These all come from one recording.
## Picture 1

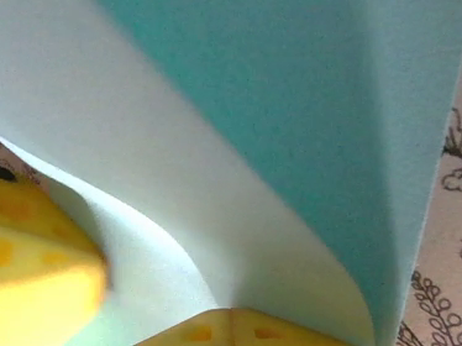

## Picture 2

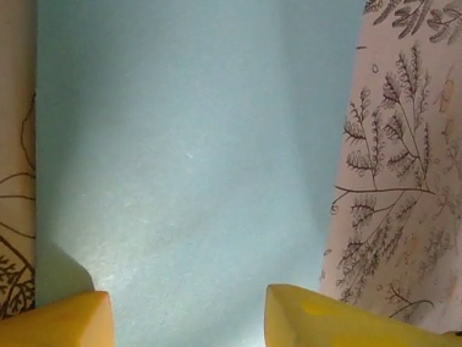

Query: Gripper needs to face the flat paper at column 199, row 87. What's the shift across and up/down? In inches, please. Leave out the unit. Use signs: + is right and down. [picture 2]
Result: [0.1, -1.5]
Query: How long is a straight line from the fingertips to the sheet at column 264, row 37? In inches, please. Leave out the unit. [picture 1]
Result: 2.3
